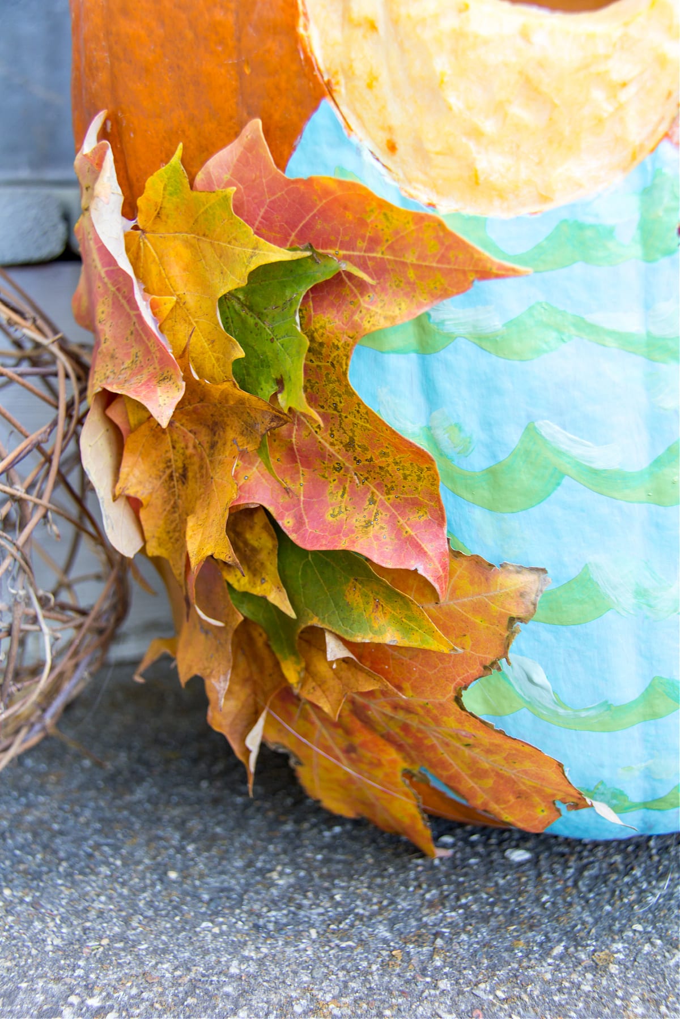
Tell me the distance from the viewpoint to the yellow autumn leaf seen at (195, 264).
0.360 metres
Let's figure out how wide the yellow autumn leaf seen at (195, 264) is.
0.074 metres
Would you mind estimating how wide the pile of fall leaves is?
0.155 metres
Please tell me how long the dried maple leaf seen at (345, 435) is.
0.141 metres
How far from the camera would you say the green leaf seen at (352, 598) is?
0.374 metres
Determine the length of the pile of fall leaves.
0.257 metres
